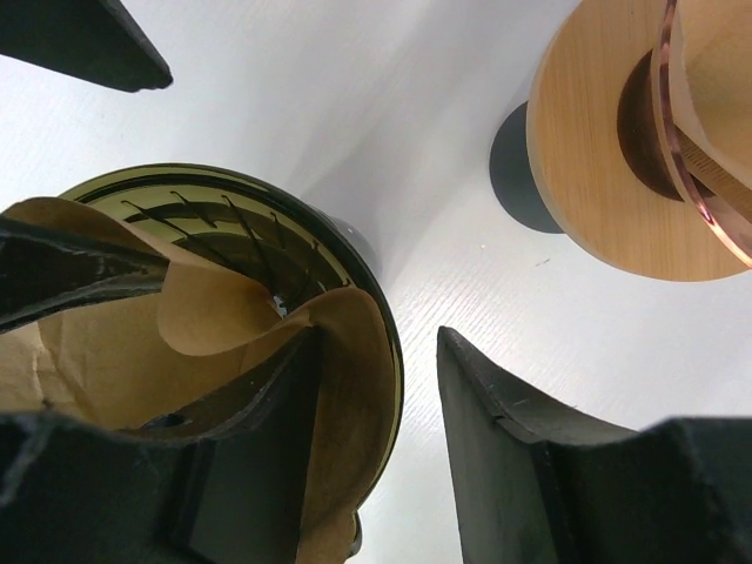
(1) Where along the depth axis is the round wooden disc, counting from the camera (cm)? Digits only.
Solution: 17.3
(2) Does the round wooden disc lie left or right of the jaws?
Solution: right
